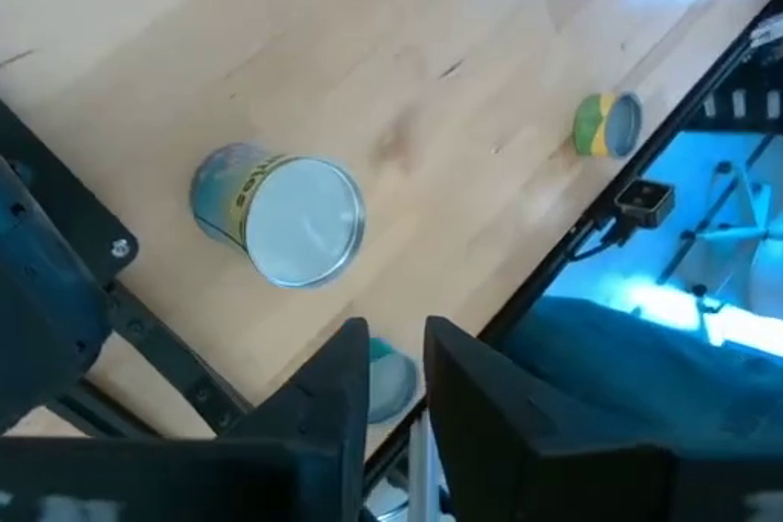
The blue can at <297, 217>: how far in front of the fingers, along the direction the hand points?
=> approximately 14.0 centimetres
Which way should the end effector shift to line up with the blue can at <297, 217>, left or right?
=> left
